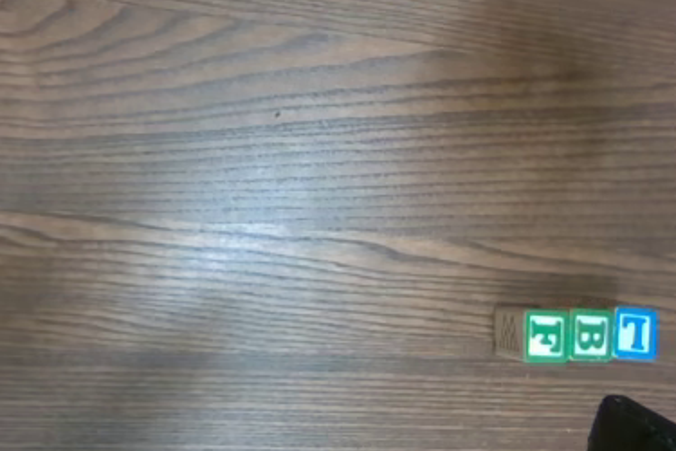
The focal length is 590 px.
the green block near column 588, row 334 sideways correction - Right 18 cm.
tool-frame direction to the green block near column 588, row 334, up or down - Down.
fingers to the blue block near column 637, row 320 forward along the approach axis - 21 cm.
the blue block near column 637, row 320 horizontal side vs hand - Right.
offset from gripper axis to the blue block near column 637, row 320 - Right 21 cm, then down 13 cm.
